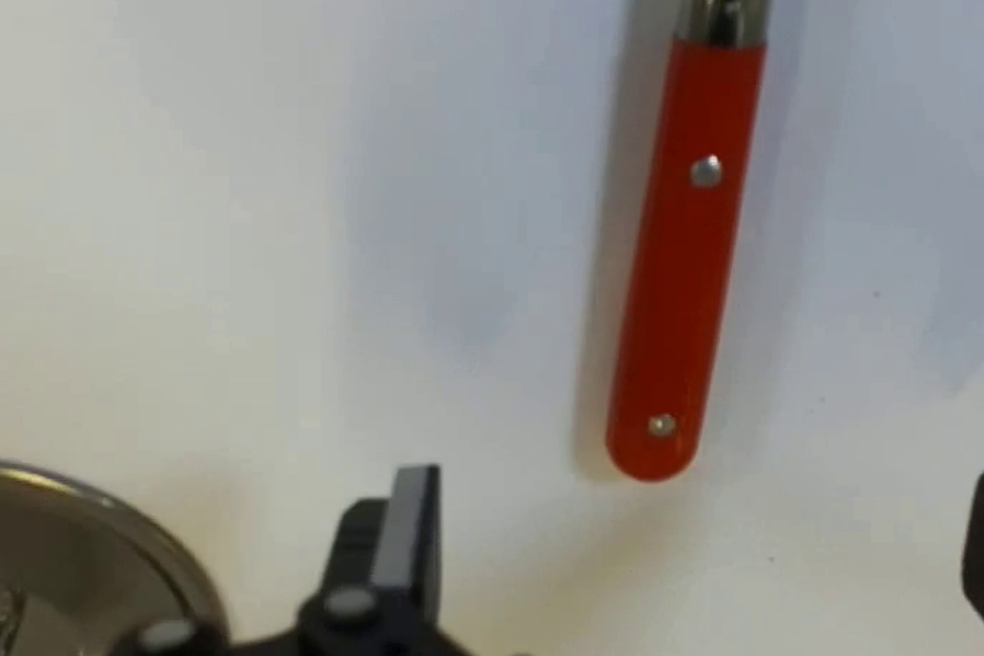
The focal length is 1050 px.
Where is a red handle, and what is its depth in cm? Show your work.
Position in the image: (666, 338)
Edge pixels: (636, 251), (729, 268)
Size in pixels = √((729 − 636)² + (268 − 251)²) = 95 px
True size ≈ 1.7 cm
Depth = focal length × true size / size in pixels = 1050 × 1.7 / 95 = 18.8 cm
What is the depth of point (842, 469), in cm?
22.6
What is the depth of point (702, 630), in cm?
25.3
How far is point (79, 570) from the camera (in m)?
0.239
